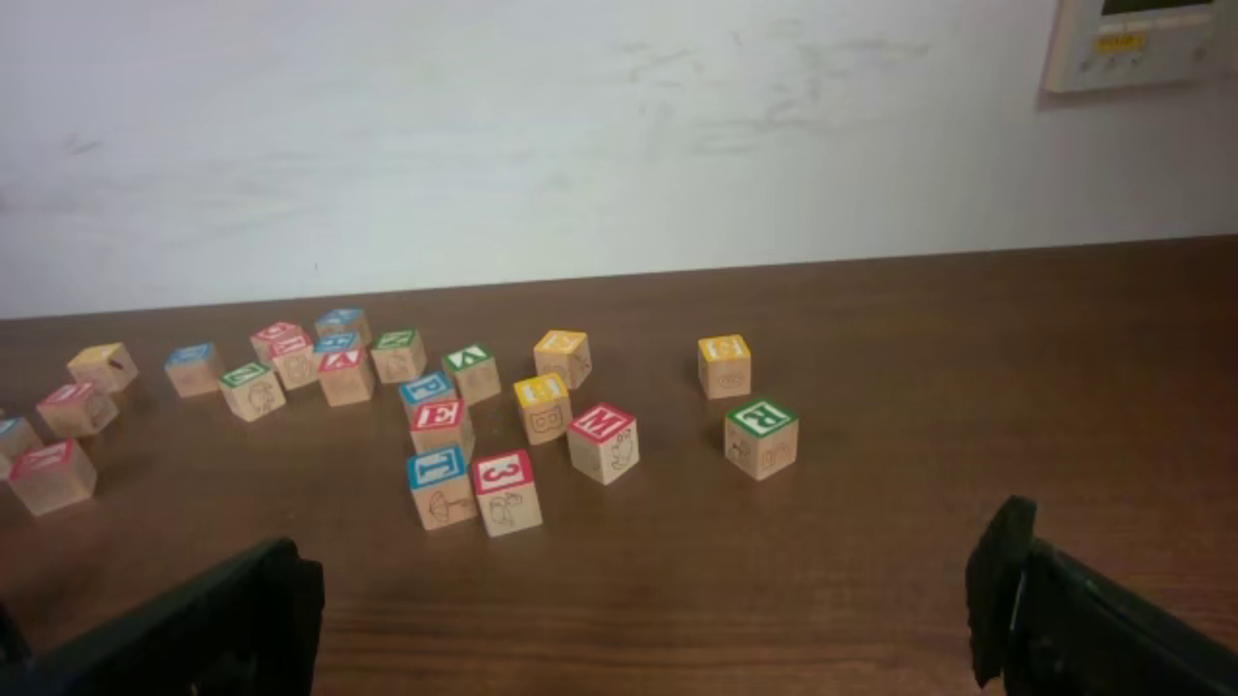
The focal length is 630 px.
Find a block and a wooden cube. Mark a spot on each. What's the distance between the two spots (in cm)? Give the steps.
Block: pixel (763, 424), depth ~ 35.0 cm
Wooden cube: pixel (604, 445), depth ~ 35.1 cm
Gap in the image plane ~ 8.9 cm
Depth gap = 35.1 - 35.0 = 0.1 cm
Straight-line distance = sqrt(gap in the image plane**2 + depth gap**2) = sqrt(8.9**2 + 0.1**2) = 8.9 cm
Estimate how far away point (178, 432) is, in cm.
45.6
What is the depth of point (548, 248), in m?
0.62
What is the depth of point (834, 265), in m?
0.61
